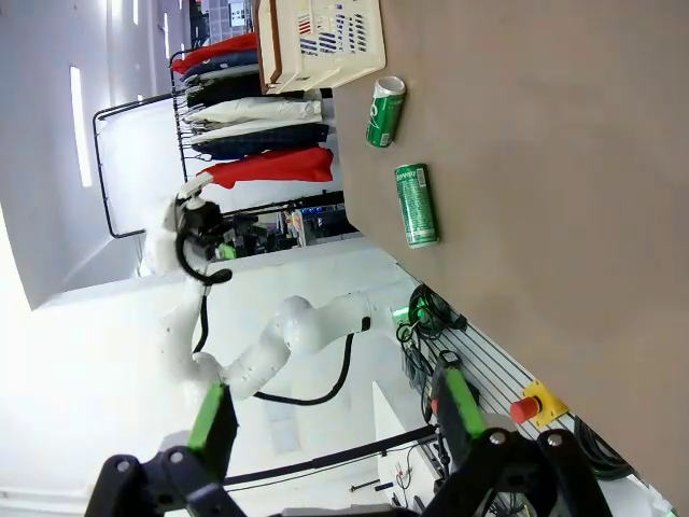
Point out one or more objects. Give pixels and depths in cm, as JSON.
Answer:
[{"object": "cans", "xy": [384, 111], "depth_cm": 63.1}, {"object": "basket", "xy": [323, 38], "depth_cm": 61.5}]

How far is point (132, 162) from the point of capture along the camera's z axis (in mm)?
2443

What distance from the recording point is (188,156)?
2.121m

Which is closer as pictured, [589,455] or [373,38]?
[589,455]

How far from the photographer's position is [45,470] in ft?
6.529

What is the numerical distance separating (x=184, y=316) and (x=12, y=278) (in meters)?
1.789

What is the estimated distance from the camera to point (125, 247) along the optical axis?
363.9 centimetres

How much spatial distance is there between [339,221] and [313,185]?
1.192 meters

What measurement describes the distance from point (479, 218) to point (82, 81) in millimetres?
3778

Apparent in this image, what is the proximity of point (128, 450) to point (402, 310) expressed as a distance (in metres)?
2.213

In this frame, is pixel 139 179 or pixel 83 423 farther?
pixel 139 179

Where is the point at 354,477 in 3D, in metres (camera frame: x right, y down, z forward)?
(0.073, 1.533, 2.528)

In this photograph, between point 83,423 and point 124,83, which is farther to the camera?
point 124,83

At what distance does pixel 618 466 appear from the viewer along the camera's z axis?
0.389 m

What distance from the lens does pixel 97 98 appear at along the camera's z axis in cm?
306.3

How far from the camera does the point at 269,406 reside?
241.9 cm

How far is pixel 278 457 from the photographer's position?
253.6cm

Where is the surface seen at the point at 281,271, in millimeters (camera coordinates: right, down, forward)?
(-351, 31, 2135)
